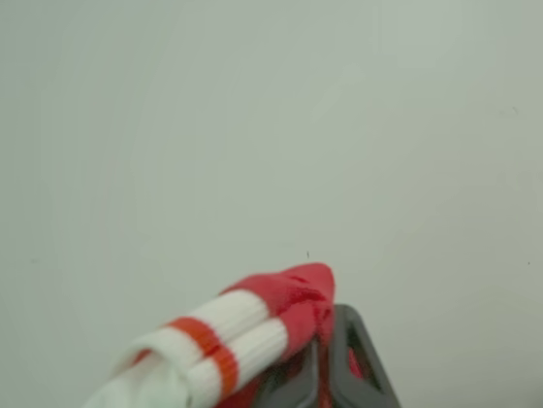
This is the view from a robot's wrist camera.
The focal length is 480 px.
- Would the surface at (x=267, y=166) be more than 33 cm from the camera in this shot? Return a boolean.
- True
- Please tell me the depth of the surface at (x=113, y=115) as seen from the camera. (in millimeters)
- About 583 mm
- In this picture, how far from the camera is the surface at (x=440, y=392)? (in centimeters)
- About 86.2 cm
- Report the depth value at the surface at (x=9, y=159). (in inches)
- About 21.2 in
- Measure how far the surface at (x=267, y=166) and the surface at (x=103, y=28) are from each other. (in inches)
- About 9.8 in
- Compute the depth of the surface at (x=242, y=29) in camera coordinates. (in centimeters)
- About 64.1 cm
